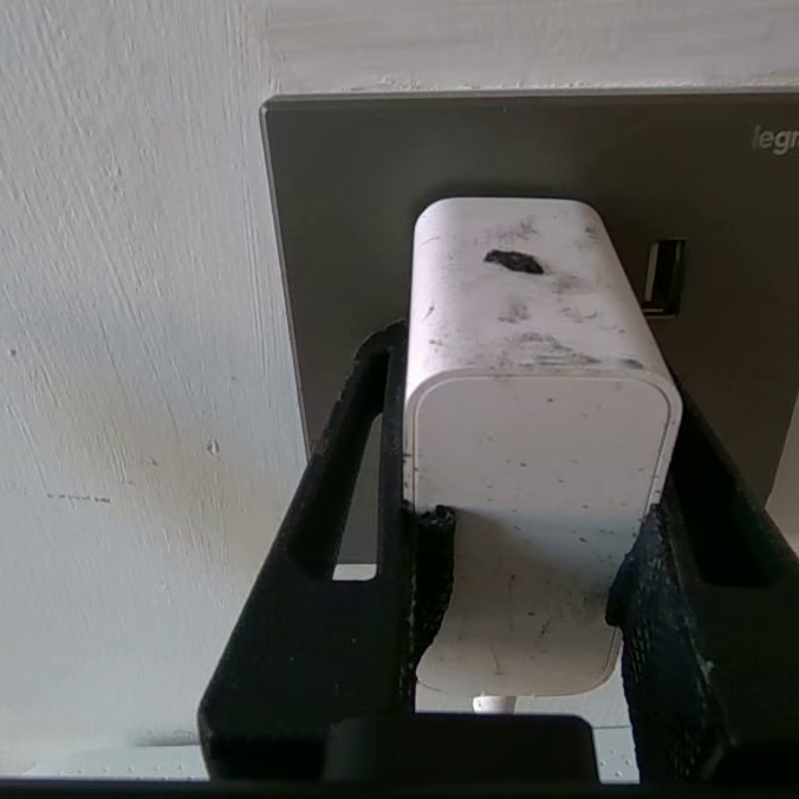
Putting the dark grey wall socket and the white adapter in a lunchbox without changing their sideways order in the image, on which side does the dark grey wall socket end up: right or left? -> Right.
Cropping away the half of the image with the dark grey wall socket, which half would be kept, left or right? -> Left.
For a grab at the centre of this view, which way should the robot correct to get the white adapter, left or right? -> Right.
